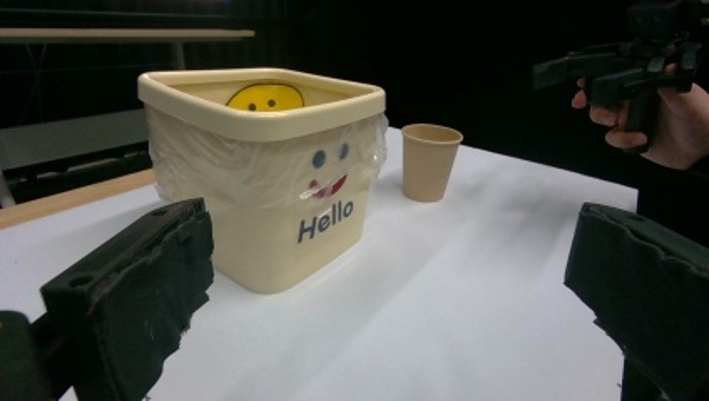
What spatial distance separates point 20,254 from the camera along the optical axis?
314 millimetres

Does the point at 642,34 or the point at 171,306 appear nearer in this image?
the point at 171,306

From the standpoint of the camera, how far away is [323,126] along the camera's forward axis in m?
0.254

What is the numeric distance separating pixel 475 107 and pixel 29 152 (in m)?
1.554

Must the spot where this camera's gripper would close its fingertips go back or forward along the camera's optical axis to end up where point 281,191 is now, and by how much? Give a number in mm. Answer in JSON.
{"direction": "forward", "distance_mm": 141}

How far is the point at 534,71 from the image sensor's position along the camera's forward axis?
386mm

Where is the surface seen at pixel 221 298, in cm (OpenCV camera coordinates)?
(-10.4, 7.6, 28.3)

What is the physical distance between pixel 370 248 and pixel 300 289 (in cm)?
8.9

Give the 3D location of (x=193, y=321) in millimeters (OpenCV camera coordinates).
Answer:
(-116, 87, 259)

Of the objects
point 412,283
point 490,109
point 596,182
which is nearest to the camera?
point 412,283

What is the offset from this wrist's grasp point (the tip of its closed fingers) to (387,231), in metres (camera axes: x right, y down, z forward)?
(0.025, 0.025, 0.274)

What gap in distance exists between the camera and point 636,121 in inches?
14.48

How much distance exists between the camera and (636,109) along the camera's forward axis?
0.362 m

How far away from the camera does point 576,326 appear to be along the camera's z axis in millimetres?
278

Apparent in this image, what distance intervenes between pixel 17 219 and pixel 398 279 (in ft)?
1.358

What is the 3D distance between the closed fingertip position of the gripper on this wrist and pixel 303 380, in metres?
0.157

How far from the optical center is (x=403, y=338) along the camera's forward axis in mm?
258

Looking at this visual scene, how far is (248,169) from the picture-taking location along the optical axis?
9.54 inches

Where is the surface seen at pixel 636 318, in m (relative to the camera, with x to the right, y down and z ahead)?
(0.054, 0.022, 0.069)

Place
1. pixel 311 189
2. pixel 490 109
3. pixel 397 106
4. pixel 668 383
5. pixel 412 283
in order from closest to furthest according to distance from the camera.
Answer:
pixel 668 383
pixel 311 189
pixel 412 283
pixel 490 109
pixel 397 106

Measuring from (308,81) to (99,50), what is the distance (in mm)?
1432

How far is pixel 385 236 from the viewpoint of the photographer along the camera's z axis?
379 millimetres

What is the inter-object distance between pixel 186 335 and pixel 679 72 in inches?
17.16

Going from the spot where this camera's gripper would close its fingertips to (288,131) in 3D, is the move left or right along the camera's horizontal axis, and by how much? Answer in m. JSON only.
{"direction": "left", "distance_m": 0.052}

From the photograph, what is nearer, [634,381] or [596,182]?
[634,381]

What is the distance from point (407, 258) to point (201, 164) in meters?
0.199
